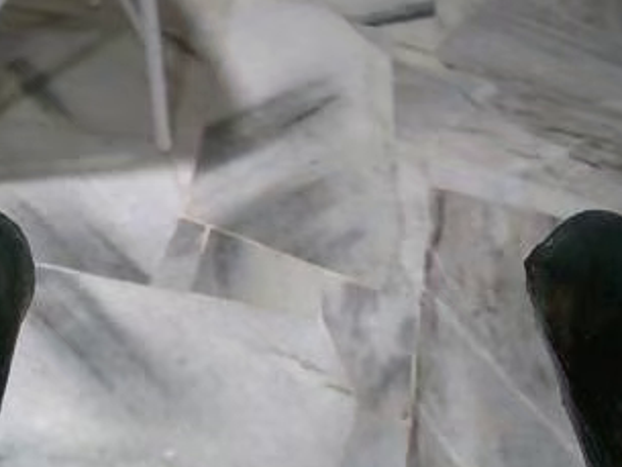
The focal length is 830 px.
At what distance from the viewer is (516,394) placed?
1.088m

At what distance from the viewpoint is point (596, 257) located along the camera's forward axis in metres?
0.095

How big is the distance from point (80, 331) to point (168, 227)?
8.19 inches

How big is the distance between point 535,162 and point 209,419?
768 mm

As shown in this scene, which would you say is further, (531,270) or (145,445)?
(145,445)

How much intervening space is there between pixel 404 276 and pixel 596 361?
1.083 meters

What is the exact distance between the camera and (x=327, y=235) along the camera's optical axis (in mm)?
1185

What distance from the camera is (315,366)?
1.029m

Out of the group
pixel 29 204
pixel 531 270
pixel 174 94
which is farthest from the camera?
pixel 174 94

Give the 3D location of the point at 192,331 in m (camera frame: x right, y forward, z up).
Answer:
(-0.147, 1.014, -0.120)

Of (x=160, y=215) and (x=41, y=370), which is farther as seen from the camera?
(x=160, y=215)

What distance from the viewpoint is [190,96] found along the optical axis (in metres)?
1.316

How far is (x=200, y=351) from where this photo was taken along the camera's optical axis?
3.271ft

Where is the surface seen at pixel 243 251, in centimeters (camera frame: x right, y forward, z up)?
(-9.3, 112.2, -2.5)

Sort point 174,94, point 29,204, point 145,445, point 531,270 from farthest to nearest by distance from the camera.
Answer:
point 174,94, point 29,204, point 145,445, point 531,270

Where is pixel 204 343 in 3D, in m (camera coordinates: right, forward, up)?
(-0.131, 1.007, -0.134)

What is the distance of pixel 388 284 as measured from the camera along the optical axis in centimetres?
115.2

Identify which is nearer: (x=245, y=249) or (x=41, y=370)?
(x=41, y=370)

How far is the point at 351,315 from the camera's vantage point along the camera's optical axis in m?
1.099

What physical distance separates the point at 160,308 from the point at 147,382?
0.106 metres

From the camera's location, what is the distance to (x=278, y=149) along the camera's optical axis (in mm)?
1282

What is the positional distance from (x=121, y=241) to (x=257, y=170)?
10.21 inches

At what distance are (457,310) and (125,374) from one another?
462mm
